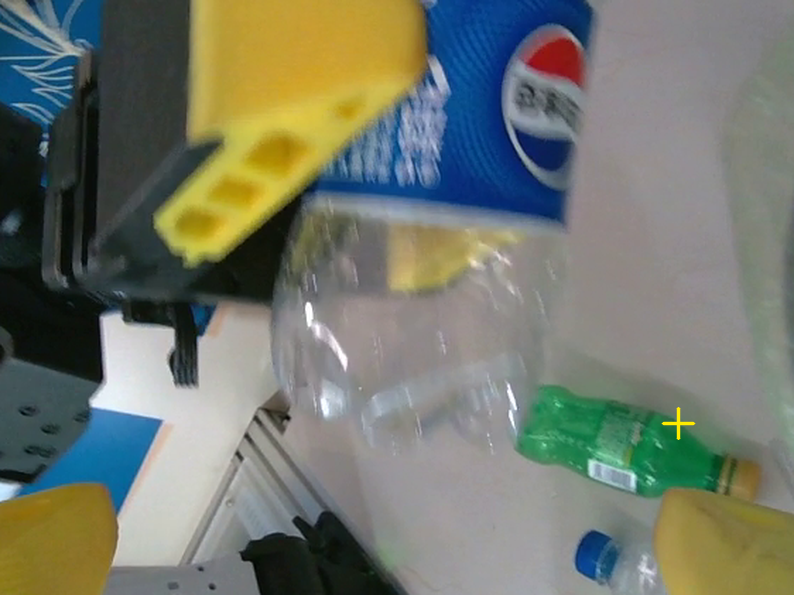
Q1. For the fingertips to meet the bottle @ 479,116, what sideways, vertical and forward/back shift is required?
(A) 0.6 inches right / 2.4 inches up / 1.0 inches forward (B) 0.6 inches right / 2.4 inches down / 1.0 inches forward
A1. A

